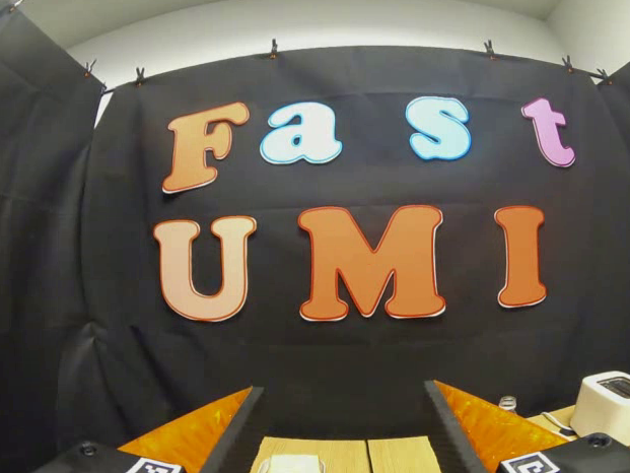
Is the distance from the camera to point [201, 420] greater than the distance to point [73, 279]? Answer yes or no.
no

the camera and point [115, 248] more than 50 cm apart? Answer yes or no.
yes

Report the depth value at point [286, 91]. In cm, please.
94.7

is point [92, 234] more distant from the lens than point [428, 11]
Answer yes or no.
no

